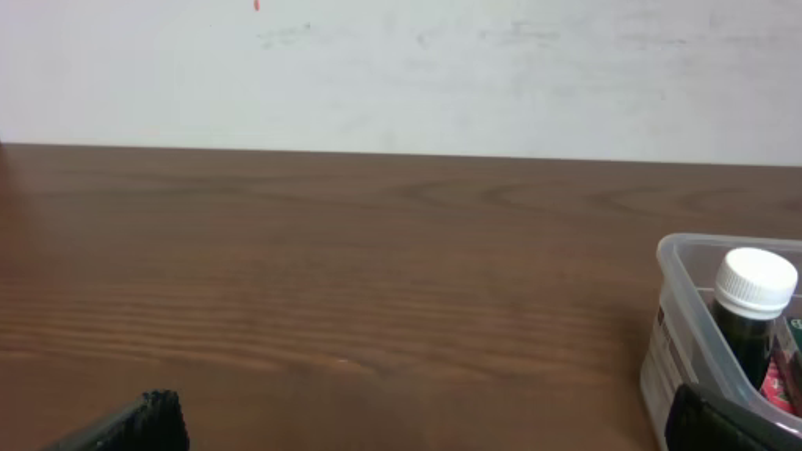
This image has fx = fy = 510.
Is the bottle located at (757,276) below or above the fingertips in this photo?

above

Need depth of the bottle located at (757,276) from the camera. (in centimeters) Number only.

22.1

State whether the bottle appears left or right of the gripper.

right

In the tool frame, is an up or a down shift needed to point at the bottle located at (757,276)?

down

